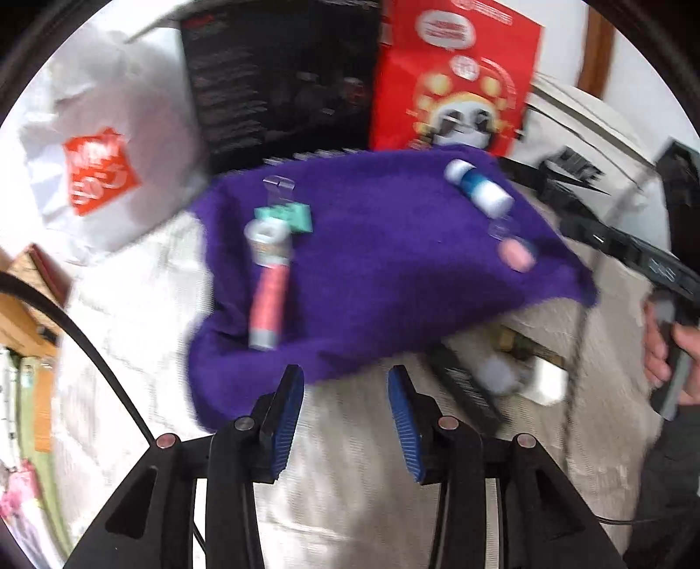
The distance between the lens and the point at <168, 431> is 14.4 centimetres.
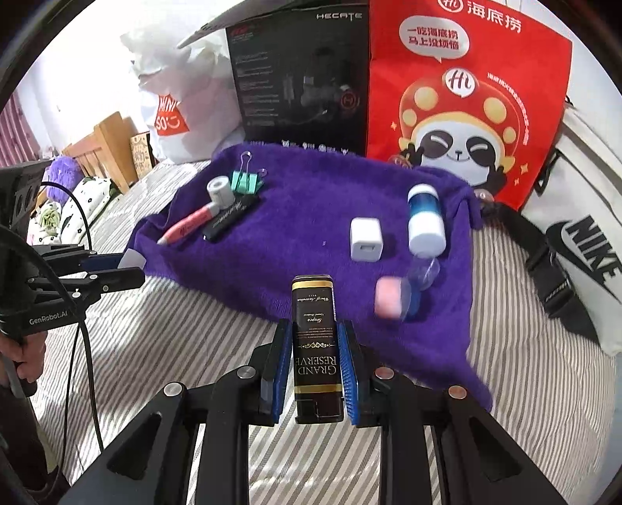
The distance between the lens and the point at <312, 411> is 9.3 centimetres.
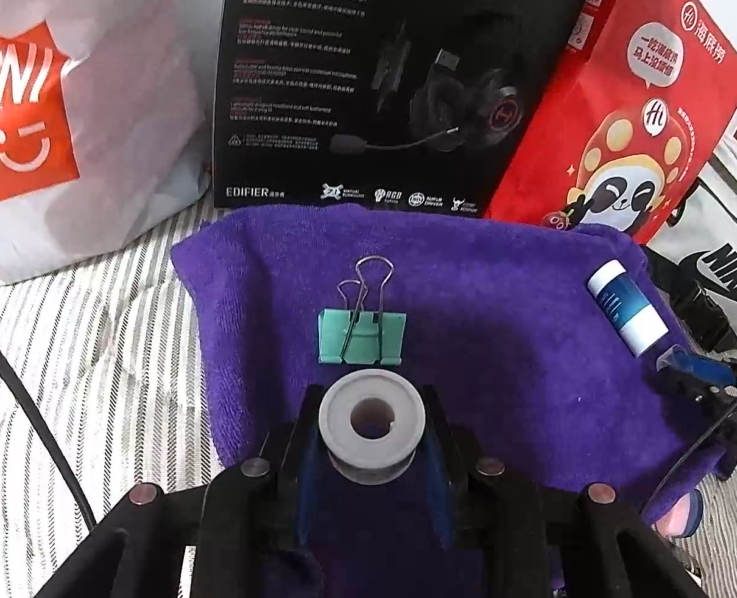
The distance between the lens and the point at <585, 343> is 23.5 centimetres.
